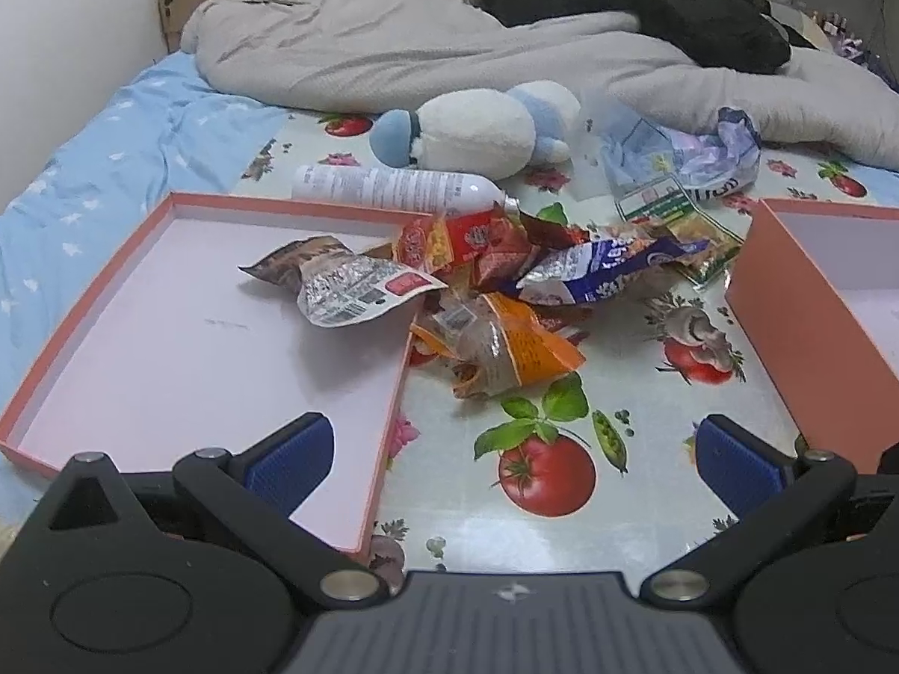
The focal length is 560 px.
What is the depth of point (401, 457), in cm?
37.6
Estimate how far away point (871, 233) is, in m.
0.54
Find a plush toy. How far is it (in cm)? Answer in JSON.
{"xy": [477, 131], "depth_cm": 56.5}
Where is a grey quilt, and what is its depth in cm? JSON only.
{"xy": [303, 40], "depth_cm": 86.1}
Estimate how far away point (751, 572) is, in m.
0.06
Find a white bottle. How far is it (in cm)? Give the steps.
Pixel: (432, 192)
Opposite edges: (293, 182), (514, 199)
Size in pixels = √((514 − 293)² + (199 − 182)²) = 222 px
Real size ≈ 23.3 cm
Distance = focal length × real size ÷ size in pixels = 560 × 23.3 ÷ 222 = 58.8 cm
